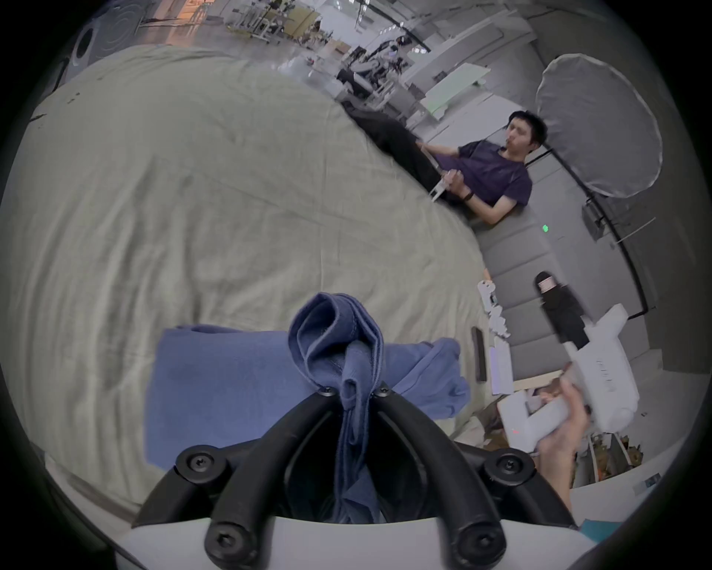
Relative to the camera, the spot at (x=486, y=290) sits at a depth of 69.8 centimetres.
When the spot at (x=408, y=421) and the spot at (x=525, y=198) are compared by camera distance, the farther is the spot at (x=525, y=198).
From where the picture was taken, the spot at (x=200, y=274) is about 17.7 centimetres away.
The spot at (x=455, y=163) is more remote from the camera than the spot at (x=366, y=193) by 38.0 centimetres.
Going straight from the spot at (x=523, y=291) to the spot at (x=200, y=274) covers 103.2 centimetres.
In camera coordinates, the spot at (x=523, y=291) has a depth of 72.2 centimetres.
